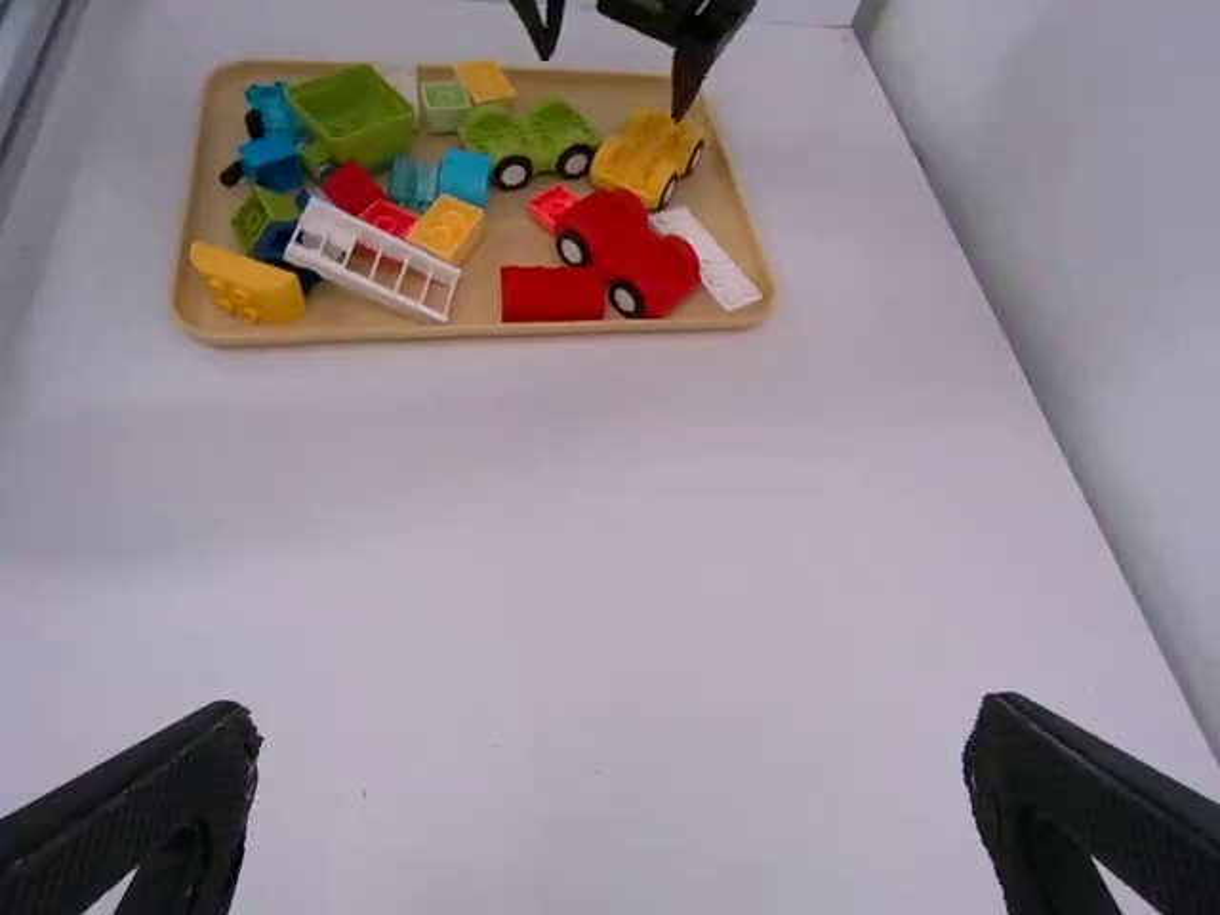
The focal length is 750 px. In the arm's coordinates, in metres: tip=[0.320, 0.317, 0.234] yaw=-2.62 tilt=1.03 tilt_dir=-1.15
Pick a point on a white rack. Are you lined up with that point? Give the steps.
White rack: pixel (370, 260)
Spot straight below the gripper: (517, 881)
Gap right in the image ≈ -0.112 m
Gap up in the image ≈ 0.331 m
Image right, in the arm's axes = (cos(yaw), sin(yaw)) = (cos(-2.62), sin(-2.62)) = (-0.867, -0.498)
Image up, in the arm's axes = (-sin(yaw), cos(yaw)) = (0.498, -0.867)
Move = gap right × image right + gap up × image up = -0.112 × (-0.867, -0.498) + 0.331 × (0.498, -0.867) = (0.262, -0.231) m
New position = tip + move = (0.320, 0.317) + (0.262, -0.231) = (0.582, 0.086) m
Distance to move = √(0.262² + (-0.231)²) = 0.349 m
Lined up (within 0.02 m)? 0.349 ≥ 0.02, so no
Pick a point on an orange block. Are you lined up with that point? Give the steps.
Orange block: pixel (447, 229)
Spot straight below the gripper: (517, 881)
Gap right in the image ≈ -0.070 m
Gap up in the image ≈ 0.360 m
Image right, in the arm's axes = (cos(yaw), sin(yaw)) = (cos(-2.62), sin(-2.62)) = (-0.867, -0.498)
Image up, in the arm's axes = (-sin(yaw), cos(yaw)) = (0.498, -0.867)
Move = gap right × image right + gap up × image up = -0.070 × (-0.867, -0.498) + 0.360 × (0.498, -0.867) = (0.240, -0.277) m
New position = tip + move = (0.320, 0.317) + (0.240, -0.277) = (0.560, 0.040) m
Distance to move = √(0.240² + (-0.277)²) = 0.367 m
Lined up (within 0.02 m)? 0.367 ≥ 0.02, so no
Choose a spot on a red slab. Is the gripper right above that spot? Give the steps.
Red slab: pixel (553, 296)
Spot straight below the gripper: (517, 881)
Gap right in the image ≈ 0.000 m
Gap up in the image ≈ 0.316 m
Image right, in the arm's axes = (cos(yaw), sin(yaw)) = (cos(-2.62), sin(-2.62)) = (-0.867, -0.498)
Image up, in the arm's axes = (-sin(yaw), cos(yaw)) = (0.498, -0.867)
Move = gap right × image right + gap up × image up = 0.000 × (-0.867, -0.498) + 0.316 × (0.498, -0.867) = (0.157, -0.274) m
New position = tip + move = (0.320, 0.317) + (0.157, -0.274) = (0.477, 0.043) m
Distance to move = √(0.157² + (-0.274)²) = 0.316 m
Lined up (within 0.02 m)? 0.316 ≥ 0.02, so no
